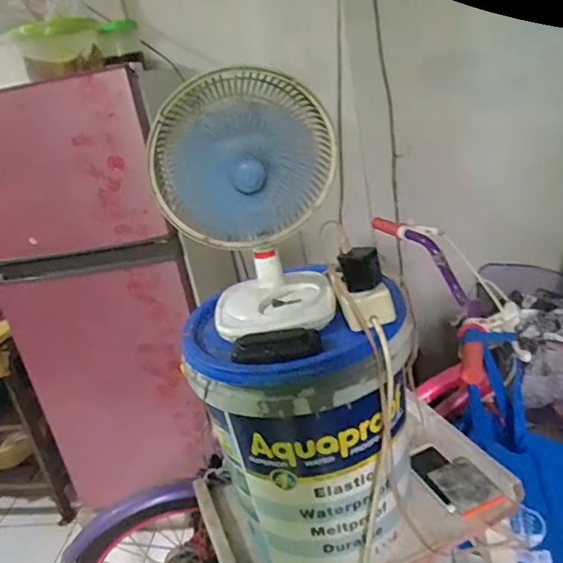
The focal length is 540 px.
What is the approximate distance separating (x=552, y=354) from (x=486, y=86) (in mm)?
1157

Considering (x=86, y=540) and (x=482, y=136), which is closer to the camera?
(x=86, y=540)

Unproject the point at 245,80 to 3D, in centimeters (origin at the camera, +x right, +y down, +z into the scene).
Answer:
(-4.3, -23.8, 63.4)

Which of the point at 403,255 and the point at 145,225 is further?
the point at 403,255

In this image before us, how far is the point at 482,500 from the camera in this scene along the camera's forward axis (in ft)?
2.77

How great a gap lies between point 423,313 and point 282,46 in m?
1.03

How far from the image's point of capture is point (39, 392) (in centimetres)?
180.0

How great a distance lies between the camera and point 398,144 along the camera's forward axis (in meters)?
1.84

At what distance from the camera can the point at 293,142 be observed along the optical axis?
692mm

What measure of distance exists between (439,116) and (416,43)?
0.832ft

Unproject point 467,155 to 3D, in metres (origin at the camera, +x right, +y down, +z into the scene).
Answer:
(0.655, -0.445, 1.895)

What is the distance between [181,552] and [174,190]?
92.7 centimetres

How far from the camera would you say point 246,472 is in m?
0.71

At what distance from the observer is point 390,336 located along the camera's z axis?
653mm

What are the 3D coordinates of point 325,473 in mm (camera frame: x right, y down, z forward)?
(55, 244, 683)

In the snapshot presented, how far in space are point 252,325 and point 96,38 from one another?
1.22m

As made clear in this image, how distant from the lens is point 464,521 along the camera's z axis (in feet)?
2.72

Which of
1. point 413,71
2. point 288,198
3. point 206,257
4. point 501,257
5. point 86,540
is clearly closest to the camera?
point 288,198

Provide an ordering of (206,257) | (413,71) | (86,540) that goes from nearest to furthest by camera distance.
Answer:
(86,540) → (206,257) → (413,71)

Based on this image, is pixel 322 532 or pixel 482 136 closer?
pixel 322 532

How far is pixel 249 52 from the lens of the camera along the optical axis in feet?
5.93

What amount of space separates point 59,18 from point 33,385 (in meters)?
1.12

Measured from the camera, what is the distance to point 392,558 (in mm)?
778
